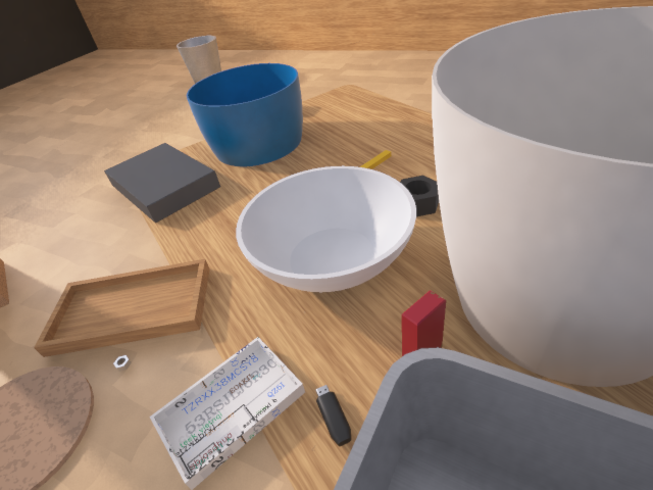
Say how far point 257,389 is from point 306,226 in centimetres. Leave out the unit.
16.1
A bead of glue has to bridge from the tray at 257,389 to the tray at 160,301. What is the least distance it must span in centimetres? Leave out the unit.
4.9
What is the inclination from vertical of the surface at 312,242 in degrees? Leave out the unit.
90
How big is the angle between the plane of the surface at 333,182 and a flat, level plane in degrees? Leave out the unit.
66
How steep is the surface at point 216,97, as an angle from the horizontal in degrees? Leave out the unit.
87
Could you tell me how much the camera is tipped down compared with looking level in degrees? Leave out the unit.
41
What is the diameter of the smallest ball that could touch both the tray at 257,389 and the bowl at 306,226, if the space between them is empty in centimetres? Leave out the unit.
4.1
